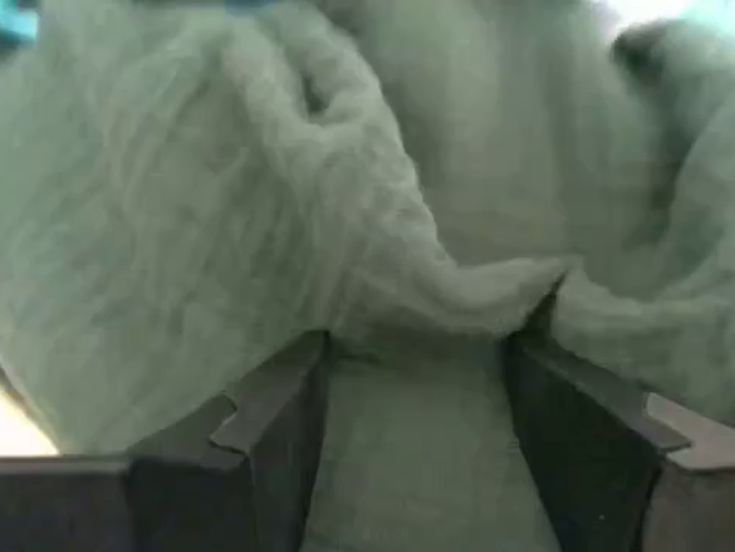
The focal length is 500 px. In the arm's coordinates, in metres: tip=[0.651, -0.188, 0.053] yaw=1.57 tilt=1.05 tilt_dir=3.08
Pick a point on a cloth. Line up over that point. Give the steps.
Cloth: pixel (418, 328)
Where the gripper would land: (418, 361)
Offset right in the picture ≈ -0.003 m
Offset up in the picture ≈ -0.003 m
Picture right, in the arm's axes = (cos(yaw), sin(yaw)) = (cos(1.57), sin(1.57)) = (0.001, 1.000)
Picture up, in the arm's axes = (-sin(yaw), cos(yaw)) = (-1.000, 0.001)
Move = offset right * picture right + offset up * picture up = -0.003 * (0.001, 1.000) + (-0.003) * (-1.000, 0.001) = (0.003, -0.003) m
Target = tip + move = (0.651, -0.188) + (0.003, -0.003) = (0.654, -0.191) m
Length of the move = sqrt(0.003^2 + (-0.003)^2) = 0.004 m
Lined up already (within 0.02 m)? 0.004 < 0.02, so yes
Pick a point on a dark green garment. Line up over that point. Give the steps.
Dark green garment: pixel (388, 184)
Where the gripper would land: (418, 361)
Offset right in the picture ≈ -0.012 m
Offset up in the picture ≈ 0.014 m
Picture right, in the arm's axes = (cos(yaw), sin(yaw)) = (cos(1.57), sin(1.57)) = (0.001, 1.000)
Picture up, in the arm's axes = (-sin(yaw), cos(yaw)) = (-1.000, 0.001)
Move = offset right * picture right + offset up * picture up = -0.012 * (0.001, 1.000) + 0.014 * (-1.000, 0.001) = (-0.014, -0.012) m
Target = tip + move = (0.651, -0.188) + (-0.014, -0.012) = (0.637, -0.200) m
Length of the move = sqrt((-0.014)^2 + (-0.012)^2) = 0.018 m
Lined up already (within 0.02 m)? 0.018 < 0.02, so yes
